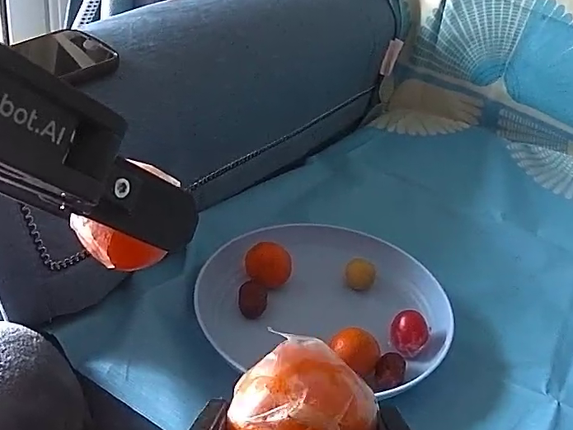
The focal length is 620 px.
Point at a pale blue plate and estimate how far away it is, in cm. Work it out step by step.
Position in the image: (317, 303)
Opposite edges: (196, 280), (452, 332)
Size in the image = √((452 − 196)² + (332 − 280)²) = 261 px
Real size ≈ 20.1 cm
Distance from the camera = focal length × real size / size in the image = 620 × 20.1 / 261 = 47.7 cm
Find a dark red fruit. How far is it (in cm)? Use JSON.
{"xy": [252, 299], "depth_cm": 47.3}
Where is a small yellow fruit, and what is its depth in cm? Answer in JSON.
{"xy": [358, 273], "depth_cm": 50.9}
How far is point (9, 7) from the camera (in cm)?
107.0
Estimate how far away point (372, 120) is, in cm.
80.4
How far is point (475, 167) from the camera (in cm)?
71.1
